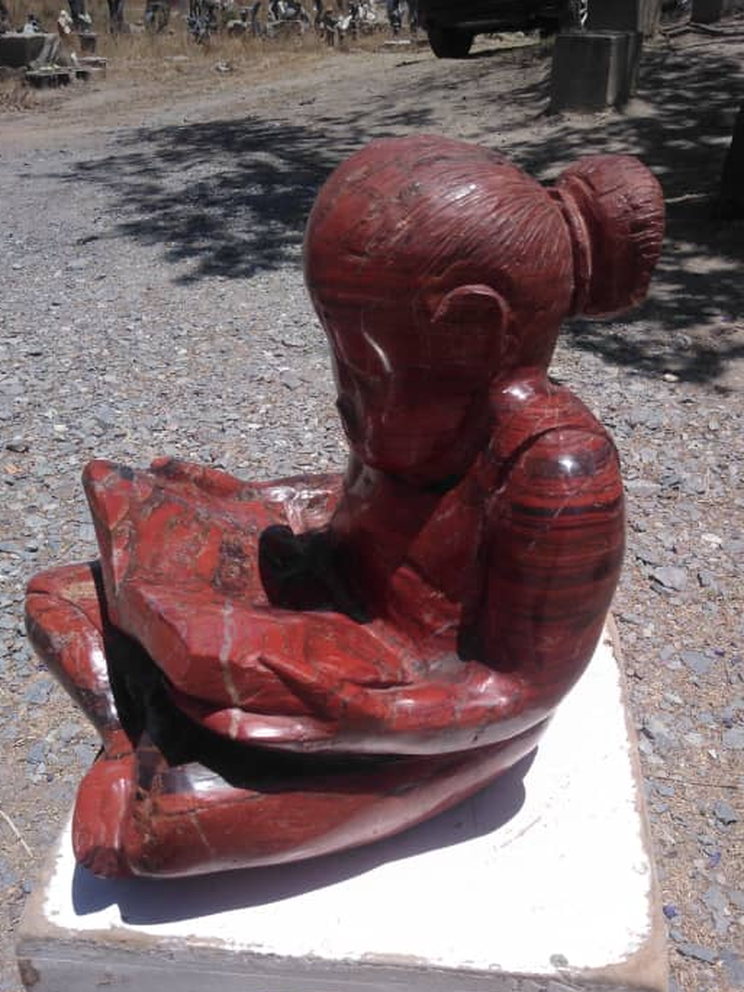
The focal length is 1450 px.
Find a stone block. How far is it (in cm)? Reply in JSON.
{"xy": [401, 894], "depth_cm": 105.2}
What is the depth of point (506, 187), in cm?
93.3
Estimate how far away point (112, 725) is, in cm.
108.3
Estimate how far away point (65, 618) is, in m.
1.129
